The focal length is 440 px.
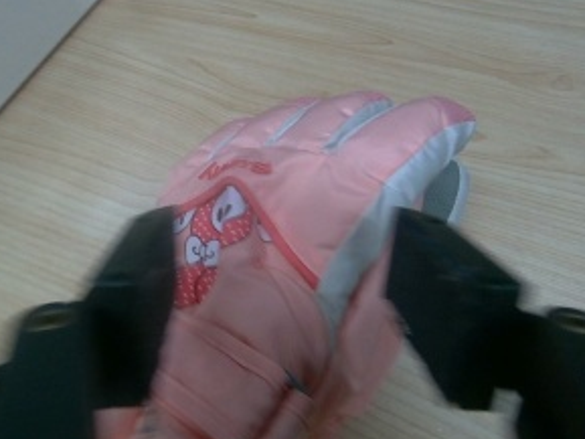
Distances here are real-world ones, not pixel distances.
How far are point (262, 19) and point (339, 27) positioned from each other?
0.055 m

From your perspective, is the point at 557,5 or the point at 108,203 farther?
the point at 557,5

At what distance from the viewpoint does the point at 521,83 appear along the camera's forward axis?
11.32 inches

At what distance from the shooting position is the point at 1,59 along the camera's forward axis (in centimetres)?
25.6

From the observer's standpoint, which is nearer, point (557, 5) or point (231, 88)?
point (231, 88)

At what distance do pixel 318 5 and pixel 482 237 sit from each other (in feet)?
0.675

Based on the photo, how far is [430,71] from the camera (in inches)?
11.50

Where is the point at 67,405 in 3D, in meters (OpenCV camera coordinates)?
(-0.026, 0.022, 0.048)

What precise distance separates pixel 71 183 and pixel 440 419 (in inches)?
8.71

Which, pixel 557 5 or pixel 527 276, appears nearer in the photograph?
pixel 527 276

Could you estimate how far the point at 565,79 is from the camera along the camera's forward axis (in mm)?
290

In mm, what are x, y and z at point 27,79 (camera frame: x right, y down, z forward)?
(-182, -96, 283)

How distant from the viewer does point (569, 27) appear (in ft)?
1.032

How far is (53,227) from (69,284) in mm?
37

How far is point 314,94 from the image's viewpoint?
0.921 ft

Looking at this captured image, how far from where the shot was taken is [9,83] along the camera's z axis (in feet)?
0.879

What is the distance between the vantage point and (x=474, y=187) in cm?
24.7
